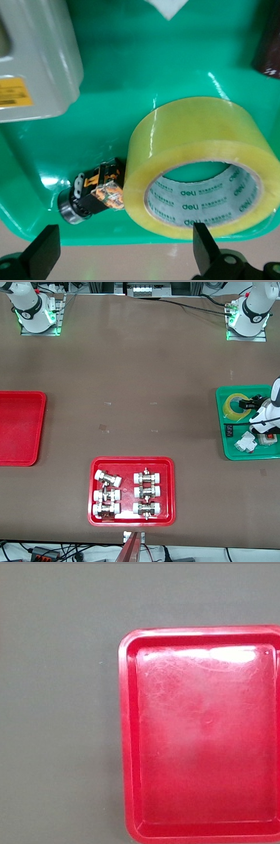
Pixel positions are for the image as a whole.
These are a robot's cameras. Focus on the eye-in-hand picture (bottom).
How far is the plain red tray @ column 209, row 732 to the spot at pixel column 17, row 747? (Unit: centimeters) approx. 31.1 cm
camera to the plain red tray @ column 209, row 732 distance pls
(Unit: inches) approx. 23.2 in
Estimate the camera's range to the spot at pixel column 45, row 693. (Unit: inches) approx. 24.5 in
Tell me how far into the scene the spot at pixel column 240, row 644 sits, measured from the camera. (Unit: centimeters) approx. 57.6 cm
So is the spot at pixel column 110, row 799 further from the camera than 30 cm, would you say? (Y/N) Y
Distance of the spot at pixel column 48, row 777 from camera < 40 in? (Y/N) Y
